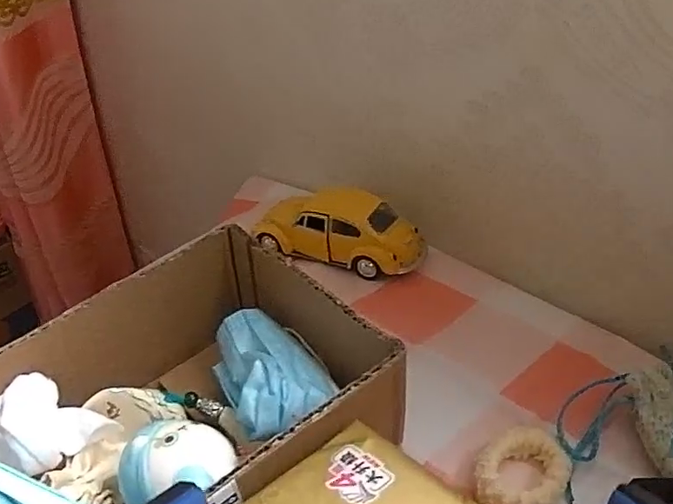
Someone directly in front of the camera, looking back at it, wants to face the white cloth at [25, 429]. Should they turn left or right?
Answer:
Right
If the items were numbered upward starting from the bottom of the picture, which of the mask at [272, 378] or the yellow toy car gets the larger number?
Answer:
The yellow toy car
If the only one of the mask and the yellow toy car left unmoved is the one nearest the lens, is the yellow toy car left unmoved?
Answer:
No
